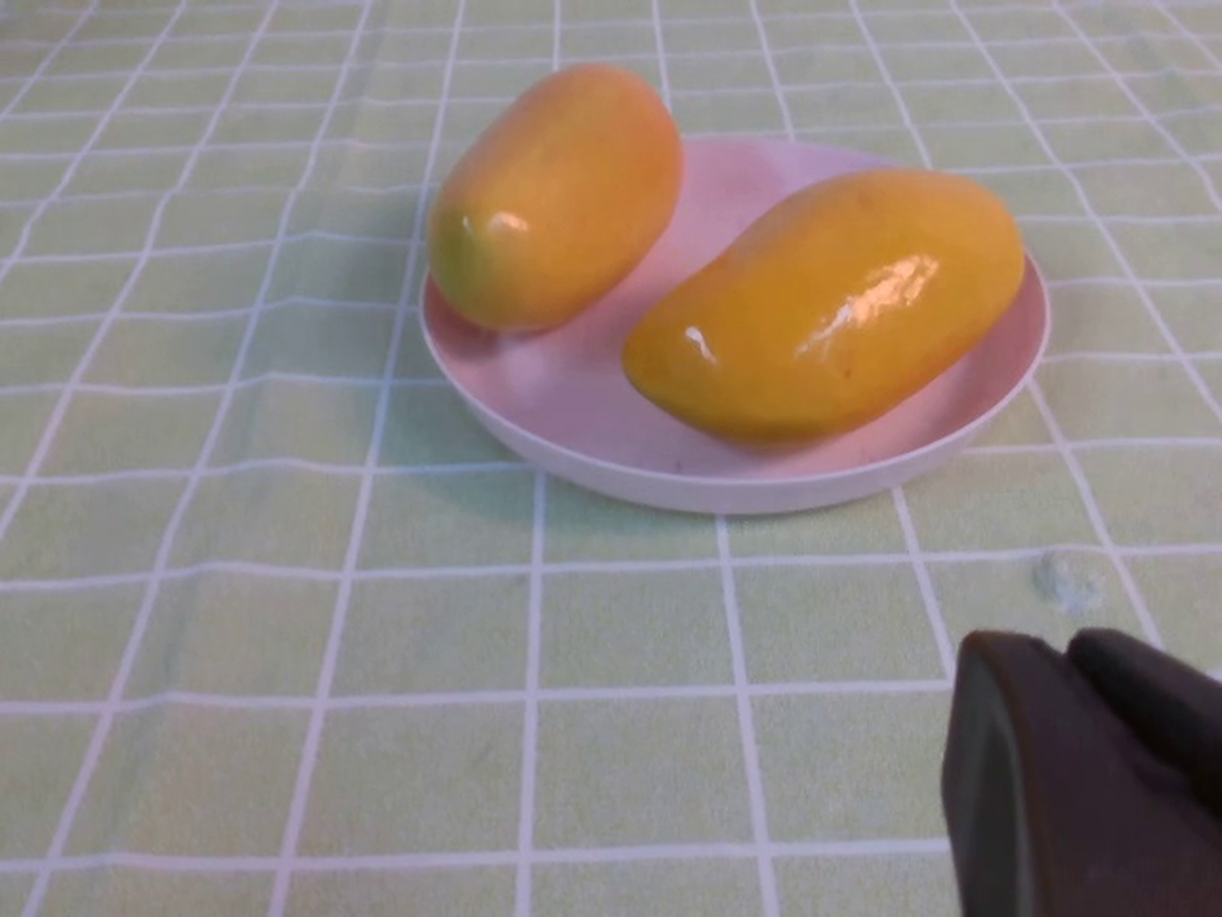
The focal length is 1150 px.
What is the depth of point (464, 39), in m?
0.552
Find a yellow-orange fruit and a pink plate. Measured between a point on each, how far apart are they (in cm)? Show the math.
Yellow-orange fruit: pixel (562, 195), depth ≈ 31.3 cm
Pink plate: pixel (554, 396), depth ≈ 34.1 cm
Gap across the image ≈ 5.3 cm
Depth gap = 34.1 - 31.3 = 2.8 cm
Distance = sqrt(gap across the image^2 + depth gap^2) = sqrt(5.3^2 + 2.8^2) = 6.0 cm
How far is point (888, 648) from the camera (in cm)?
26.9
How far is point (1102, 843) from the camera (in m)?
0.074
